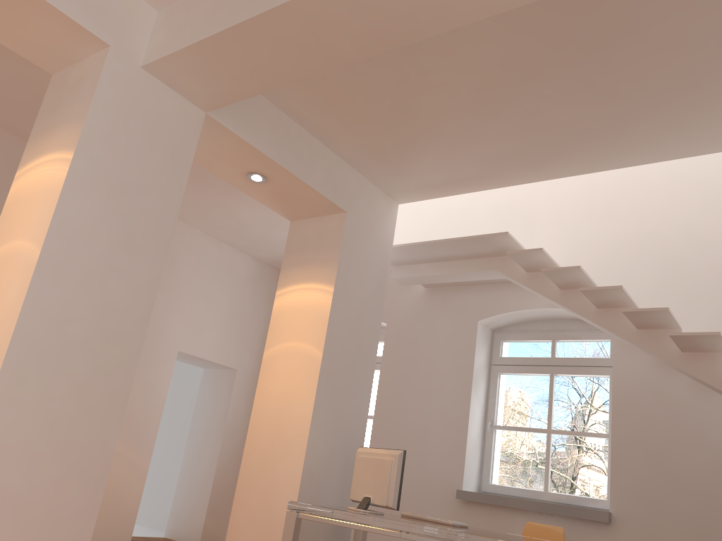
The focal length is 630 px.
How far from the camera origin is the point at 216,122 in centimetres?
409

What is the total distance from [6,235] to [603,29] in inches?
134

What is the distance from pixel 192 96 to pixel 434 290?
3.62 meters

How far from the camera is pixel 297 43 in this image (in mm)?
3221

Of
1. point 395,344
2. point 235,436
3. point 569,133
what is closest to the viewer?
point 569,133

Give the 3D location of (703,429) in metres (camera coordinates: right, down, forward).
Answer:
(2.63, 1.22, 4.80)

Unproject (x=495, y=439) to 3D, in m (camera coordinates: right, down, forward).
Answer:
(1.32, 1.65, 6.12)

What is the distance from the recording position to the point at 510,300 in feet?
20.1

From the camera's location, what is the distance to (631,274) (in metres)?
5.54

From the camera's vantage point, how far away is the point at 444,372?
6279mm

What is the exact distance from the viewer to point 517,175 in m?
4.96

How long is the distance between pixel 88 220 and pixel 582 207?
4.52 m

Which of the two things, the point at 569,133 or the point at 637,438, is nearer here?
the point at 569,133

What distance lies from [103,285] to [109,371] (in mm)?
460

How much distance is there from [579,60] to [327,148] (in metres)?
2.08

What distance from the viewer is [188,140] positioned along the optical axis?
3.87 metres

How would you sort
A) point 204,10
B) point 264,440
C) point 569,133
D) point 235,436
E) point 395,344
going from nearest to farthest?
1. point 204,10
2. point 569,133
3. point 264,440
4. point 395,344
5. point 235,436

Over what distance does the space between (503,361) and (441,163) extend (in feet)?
7.79

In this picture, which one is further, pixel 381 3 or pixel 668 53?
pixel 668 53

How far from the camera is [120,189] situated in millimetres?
3465

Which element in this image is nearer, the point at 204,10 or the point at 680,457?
the point at 204,10

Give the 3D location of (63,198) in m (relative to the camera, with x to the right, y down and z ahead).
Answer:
(-1.52, -0.37, 3.20)

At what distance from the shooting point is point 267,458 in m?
4.71
